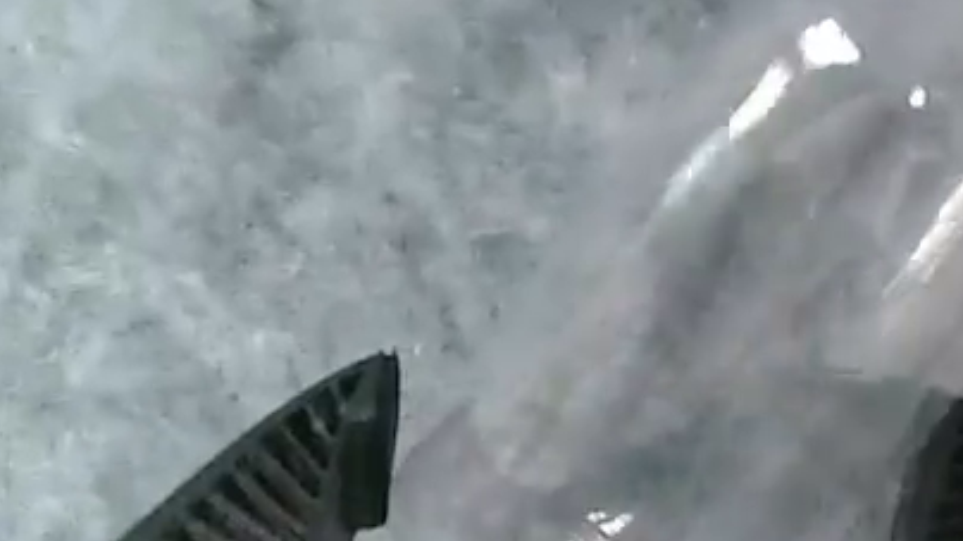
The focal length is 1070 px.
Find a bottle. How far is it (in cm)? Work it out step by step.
Position in the image: (864, 187)
Edges: (622, 161), (922, 392)
Apparent span = √((922 − 622)² + (392 − 161)²) = 379 px
Physical span ≈ 5.0 cm
Depth = focal length × physical span / apparent span = 1070 × 5.0 / 379 = 14.1 cm
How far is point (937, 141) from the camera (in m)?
0.137
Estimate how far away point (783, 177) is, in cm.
14.2
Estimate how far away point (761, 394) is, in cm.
14.3
